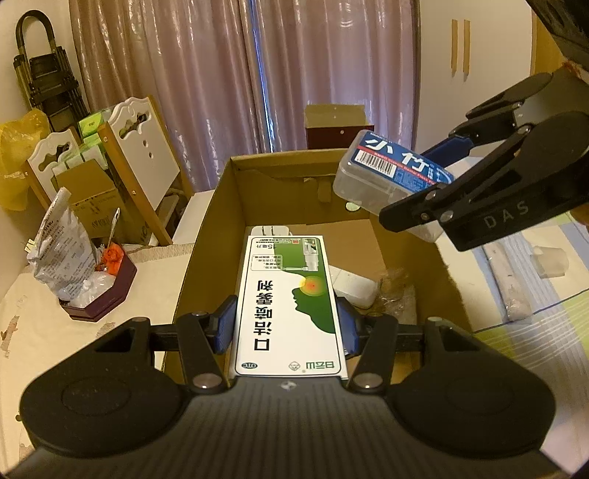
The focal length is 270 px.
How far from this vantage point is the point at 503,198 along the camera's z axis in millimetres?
77

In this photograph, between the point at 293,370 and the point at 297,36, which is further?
the point at 297,36

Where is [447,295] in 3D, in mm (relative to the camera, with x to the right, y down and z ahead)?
(122, 47, 183)

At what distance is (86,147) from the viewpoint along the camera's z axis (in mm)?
712

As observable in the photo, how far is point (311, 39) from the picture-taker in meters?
1.089

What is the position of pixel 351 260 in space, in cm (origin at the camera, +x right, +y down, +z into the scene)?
(8.8, 3.6, 37.7)

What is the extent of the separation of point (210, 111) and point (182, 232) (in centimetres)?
69.8

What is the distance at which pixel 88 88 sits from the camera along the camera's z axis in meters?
1.155

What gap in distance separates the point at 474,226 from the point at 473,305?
28.2 centimetres

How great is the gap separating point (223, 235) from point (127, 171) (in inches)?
25.41

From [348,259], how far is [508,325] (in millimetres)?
251

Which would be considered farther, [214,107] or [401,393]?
[214,107]

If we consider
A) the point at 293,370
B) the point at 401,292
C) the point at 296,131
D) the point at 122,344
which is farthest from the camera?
the point at 296,131

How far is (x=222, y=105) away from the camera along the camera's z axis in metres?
1.293

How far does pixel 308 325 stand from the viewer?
0.129m

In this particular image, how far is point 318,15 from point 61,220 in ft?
4.476

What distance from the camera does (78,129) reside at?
3.067ft

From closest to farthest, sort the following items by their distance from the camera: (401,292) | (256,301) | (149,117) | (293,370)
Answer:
(293,370), (256,301), (401,292), (149,117)

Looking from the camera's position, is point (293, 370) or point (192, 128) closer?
point (293, 370)

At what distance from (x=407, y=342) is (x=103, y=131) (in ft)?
2.925

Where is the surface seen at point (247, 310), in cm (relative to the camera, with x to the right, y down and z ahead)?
(-2.1, 3.9, 13.6)

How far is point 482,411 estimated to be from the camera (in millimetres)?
40

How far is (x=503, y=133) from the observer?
0.422ft
